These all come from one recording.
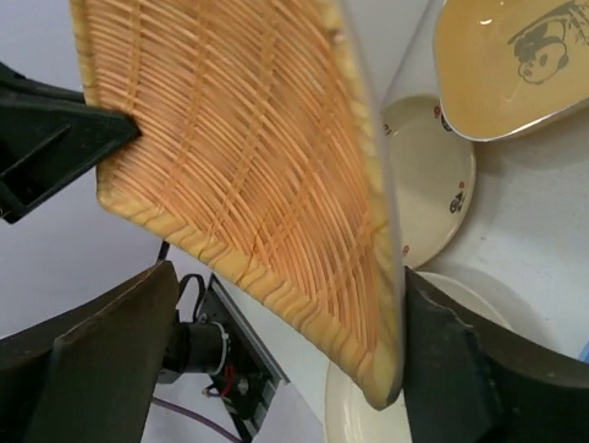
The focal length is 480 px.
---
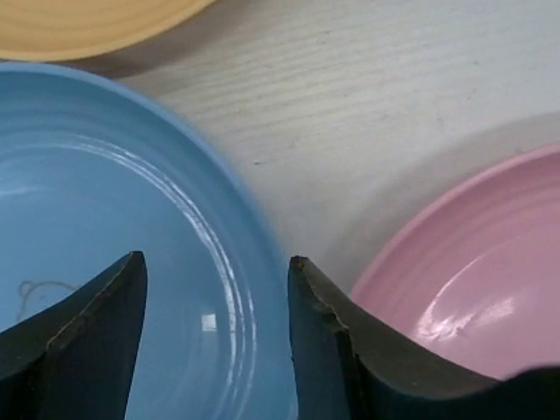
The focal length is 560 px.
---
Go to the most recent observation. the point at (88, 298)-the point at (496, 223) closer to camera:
The point at (88, 298).
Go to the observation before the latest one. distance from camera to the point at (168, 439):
744mm.
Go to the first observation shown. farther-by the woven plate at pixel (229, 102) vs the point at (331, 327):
35mm.
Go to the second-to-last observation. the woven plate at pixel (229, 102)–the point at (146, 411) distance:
136mm.
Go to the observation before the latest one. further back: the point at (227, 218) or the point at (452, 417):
The point at (227, 218).
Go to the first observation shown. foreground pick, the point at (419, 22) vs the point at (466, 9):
The point at (466, 9).
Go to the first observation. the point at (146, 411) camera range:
115mm.
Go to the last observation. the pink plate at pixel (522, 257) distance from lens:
198mm.
